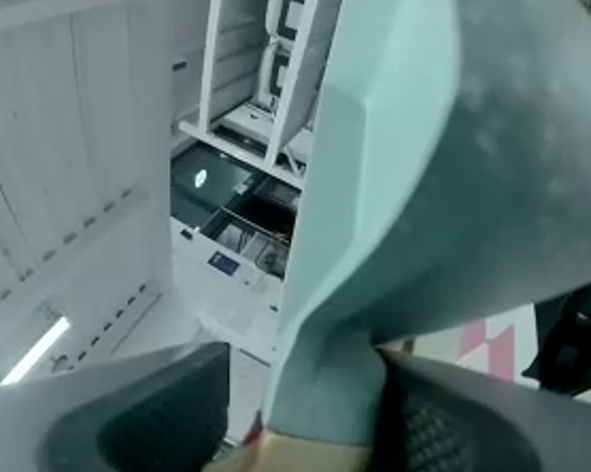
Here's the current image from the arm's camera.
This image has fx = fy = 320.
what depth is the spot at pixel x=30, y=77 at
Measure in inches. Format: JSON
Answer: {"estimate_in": 54.4}
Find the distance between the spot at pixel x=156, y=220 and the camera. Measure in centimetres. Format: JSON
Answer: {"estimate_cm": 340.4}
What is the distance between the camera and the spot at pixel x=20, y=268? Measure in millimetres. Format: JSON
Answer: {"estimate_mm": 2001}
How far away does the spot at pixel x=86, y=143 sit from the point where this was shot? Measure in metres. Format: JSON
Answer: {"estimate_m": 2.066}
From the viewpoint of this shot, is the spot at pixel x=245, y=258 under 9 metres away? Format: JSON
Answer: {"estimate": true}
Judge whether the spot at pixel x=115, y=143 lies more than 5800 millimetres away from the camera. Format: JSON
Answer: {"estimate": false}
